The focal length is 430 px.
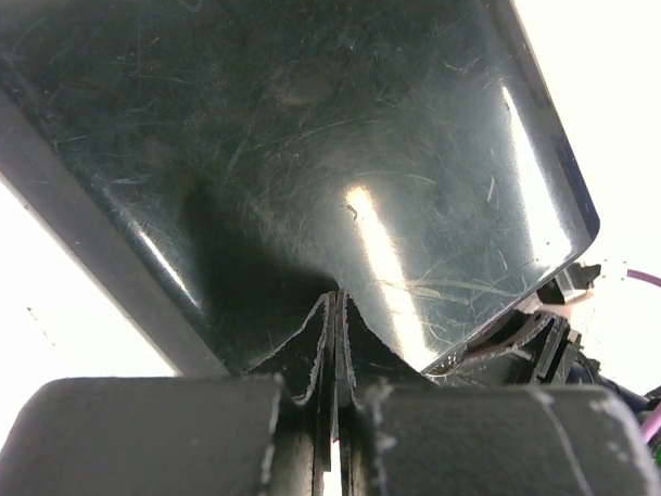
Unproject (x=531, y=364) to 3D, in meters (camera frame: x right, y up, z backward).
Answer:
(0.154, -0.089, -0.320)

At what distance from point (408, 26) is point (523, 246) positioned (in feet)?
0.321

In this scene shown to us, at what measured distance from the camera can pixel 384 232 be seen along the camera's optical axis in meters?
0.160

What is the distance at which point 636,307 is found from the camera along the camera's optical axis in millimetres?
441

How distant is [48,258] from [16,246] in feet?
0.065

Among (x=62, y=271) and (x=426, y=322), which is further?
(x=62, y=271)

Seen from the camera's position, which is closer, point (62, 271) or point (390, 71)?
point (390, 71)

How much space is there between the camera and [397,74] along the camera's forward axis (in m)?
0.150

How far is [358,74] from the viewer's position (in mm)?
147

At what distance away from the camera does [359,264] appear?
16.0 centimetres

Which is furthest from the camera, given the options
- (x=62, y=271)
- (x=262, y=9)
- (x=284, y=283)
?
(x=62, y=271)

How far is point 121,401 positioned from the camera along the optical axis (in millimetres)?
33

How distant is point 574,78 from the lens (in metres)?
0.365

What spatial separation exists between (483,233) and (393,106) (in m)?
0.062

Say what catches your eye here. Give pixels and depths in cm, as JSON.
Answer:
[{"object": "black box", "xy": [313, 149], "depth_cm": 14.9}]

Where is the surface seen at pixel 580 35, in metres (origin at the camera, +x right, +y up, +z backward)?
(0.215, 0.183, -0.357)

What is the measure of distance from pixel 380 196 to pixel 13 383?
1.004 feet

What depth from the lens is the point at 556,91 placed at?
1.191 ft
